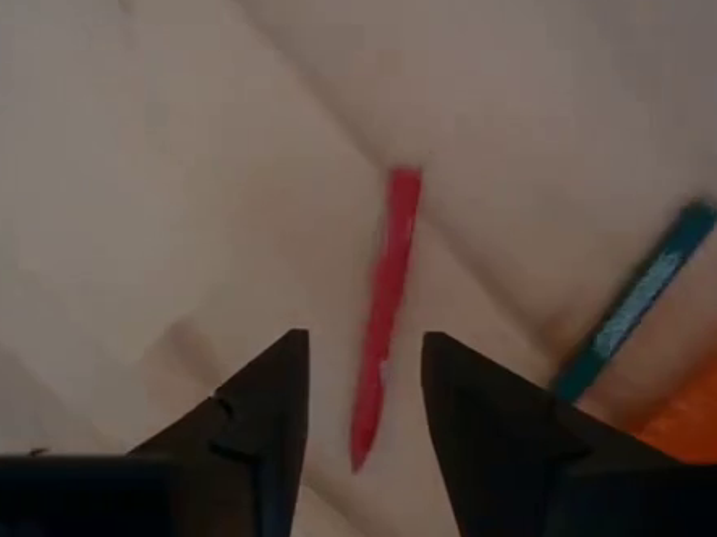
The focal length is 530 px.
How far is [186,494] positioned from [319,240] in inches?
4.54

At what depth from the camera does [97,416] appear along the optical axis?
0.152 metres

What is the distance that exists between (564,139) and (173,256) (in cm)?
11.5

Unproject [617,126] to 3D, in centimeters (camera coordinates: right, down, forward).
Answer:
(7.2, -4.0, 15.0)

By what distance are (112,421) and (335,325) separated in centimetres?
7.3

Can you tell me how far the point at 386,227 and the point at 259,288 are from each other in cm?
4.0

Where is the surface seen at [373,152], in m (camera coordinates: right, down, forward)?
(0.004, -0.032, 0.147)

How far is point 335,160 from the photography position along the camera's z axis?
0.480ft

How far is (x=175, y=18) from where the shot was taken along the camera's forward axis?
0.138 metres

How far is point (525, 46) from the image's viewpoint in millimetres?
145

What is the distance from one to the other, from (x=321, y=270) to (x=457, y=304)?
0.134 feet

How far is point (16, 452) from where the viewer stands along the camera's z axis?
0.152 metres

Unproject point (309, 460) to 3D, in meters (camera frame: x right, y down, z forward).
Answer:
(-0.015, 0.058, 0.158)

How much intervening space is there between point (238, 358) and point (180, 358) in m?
0.017

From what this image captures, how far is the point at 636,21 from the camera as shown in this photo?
146mm

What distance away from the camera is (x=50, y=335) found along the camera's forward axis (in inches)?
5.83

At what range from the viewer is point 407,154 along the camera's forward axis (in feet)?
0.483

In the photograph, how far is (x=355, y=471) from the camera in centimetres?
16.0
